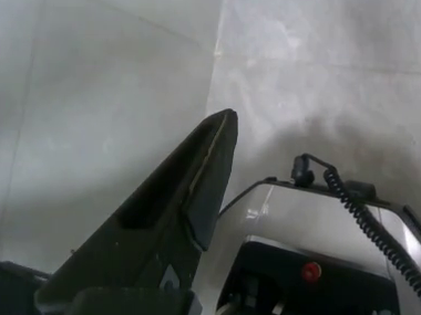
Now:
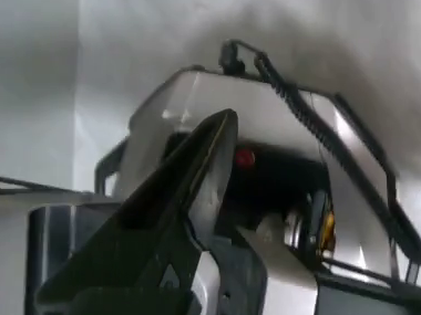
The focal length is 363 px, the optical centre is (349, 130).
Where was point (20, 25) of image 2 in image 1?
[157, 142]
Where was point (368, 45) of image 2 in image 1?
out of view
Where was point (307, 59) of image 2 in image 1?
[415, 169]
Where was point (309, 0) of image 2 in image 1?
[416, 112]
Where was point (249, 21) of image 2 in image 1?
[356, 133]
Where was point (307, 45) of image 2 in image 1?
[414, 156]
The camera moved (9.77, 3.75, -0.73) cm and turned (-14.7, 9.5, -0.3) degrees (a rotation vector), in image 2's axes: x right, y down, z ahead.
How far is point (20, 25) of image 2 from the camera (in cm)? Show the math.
Match in image 1: (157, 142)
Lens distortion: too large to triangulate
Estimated depth ≈ 71.9 cm
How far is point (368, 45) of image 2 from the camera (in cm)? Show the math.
Match in image 1: out of view, so can't triangulate
Estimated depth ≈ 73.2 cm
